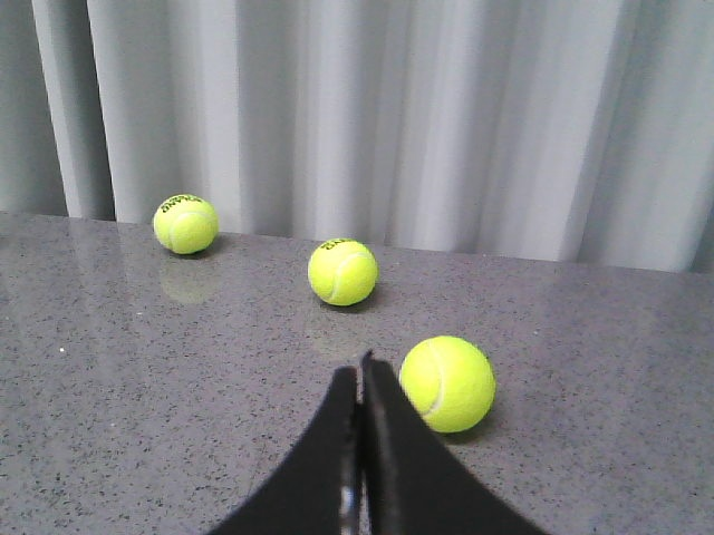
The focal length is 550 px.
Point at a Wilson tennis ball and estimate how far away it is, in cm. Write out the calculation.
Position in the image: (447, 379)
Edge pixels: (422, 342), (477, 420)
Size in pixels = sqrt((477 - 422)**2 + (420 - 342)**2) = 95 px
Physical size ~ 6.4 cm
Depth = focal length * physical size / size in pixels = 550 * 6.4 / 95 = 37.1 cm
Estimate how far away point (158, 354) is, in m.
0.46
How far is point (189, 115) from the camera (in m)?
0.67
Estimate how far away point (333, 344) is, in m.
0.49
